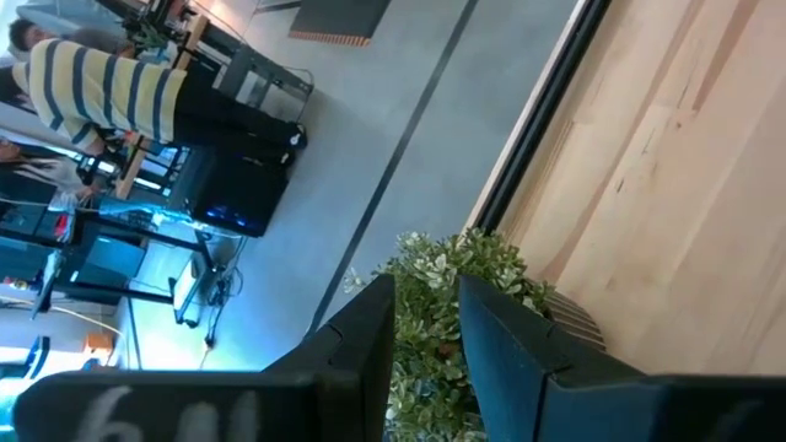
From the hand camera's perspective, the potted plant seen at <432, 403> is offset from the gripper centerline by 11 centimetres down.
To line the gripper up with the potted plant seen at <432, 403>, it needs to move 1 centimetre to the right.
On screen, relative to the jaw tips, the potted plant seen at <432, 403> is lower.
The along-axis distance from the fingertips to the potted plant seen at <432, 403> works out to 8 centimetres.
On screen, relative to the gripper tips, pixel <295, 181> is higher.
